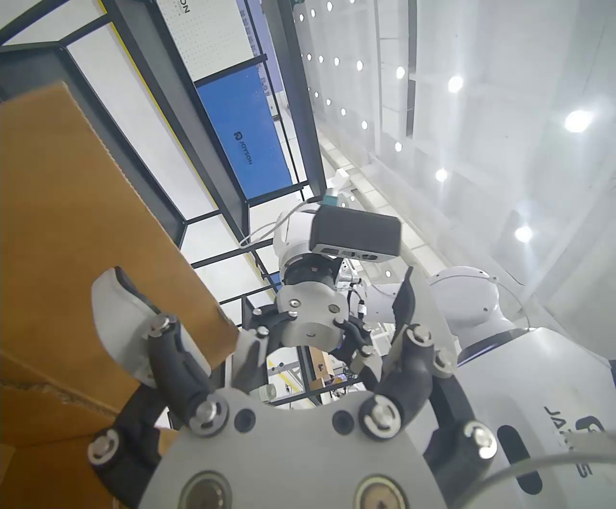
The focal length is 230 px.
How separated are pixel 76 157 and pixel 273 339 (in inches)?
7.12

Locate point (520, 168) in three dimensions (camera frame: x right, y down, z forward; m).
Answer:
(3.663, -1.448, 3.464)

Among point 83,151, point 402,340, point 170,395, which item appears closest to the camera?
point 170,395

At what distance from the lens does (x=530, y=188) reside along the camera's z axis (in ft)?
11.29

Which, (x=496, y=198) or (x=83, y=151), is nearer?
(x=83, y=151)

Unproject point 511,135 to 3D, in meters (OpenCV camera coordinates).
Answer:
(3.437, -1.945, 3.377)

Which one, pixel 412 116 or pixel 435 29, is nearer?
pixel 435 29

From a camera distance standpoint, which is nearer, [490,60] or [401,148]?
[490,60]

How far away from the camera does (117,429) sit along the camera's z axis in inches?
2.66

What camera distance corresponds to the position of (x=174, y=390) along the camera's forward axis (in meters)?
0.06

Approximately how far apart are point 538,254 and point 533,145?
1861 millimetres

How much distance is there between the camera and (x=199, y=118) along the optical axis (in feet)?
2.71

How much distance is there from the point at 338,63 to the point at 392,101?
1.75 meters

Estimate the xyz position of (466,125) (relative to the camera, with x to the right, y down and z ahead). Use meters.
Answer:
(3.127, -2.420, 3.984)

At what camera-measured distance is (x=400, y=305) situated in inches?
4.30

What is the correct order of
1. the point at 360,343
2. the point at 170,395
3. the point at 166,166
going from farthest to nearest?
the point at 166,166 → the point at 360,343 → the point at 170,395

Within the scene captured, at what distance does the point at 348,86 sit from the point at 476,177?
3.71 metres

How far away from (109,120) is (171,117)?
0.49 meters

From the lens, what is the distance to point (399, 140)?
17.285ft

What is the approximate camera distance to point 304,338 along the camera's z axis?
21.6 cm

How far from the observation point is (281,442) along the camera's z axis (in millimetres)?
53

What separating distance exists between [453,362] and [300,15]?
7207 mm

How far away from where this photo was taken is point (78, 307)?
0.14 m
